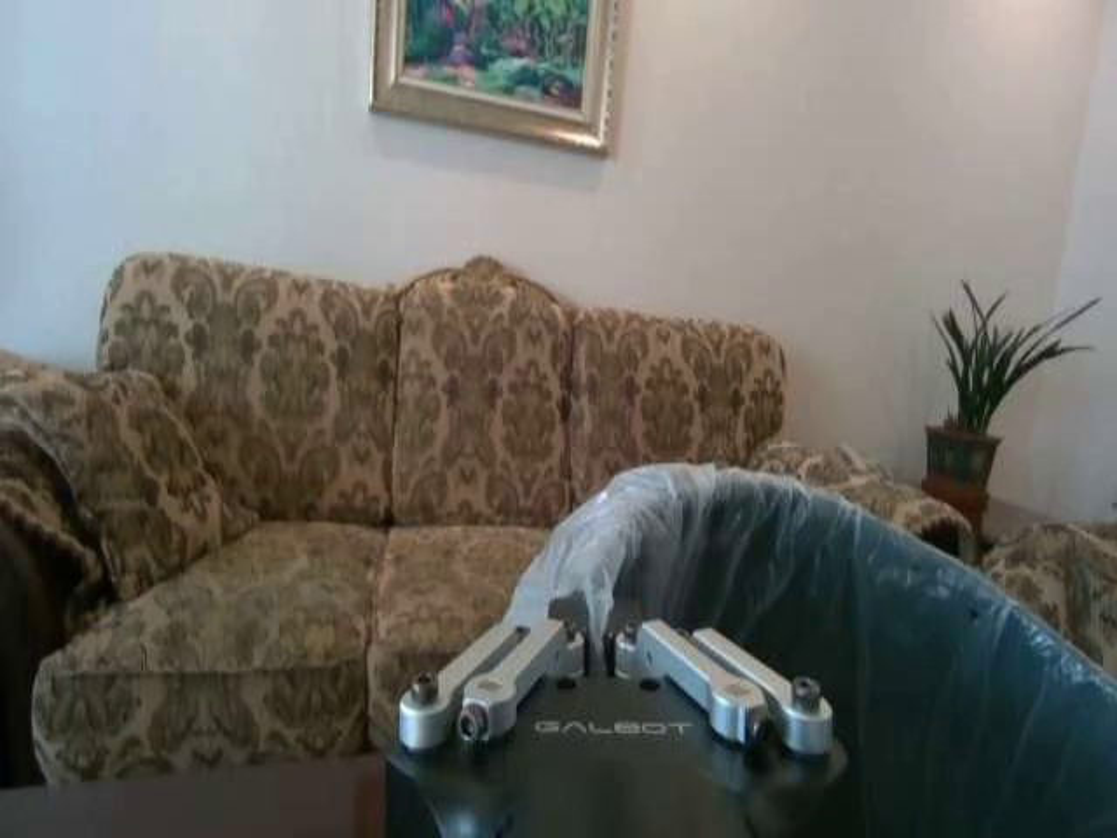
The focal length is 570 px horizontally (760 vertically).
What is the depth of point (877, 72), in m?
2.266
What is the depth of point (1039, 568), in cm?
122.4
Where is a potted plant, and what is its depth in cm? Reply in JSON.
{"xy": [990, 357], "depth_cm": 229.3}
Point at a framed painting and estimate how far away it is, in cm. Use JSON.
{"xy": [520, 68], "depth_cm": 195.1}
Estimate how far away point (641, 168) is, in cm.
209.5
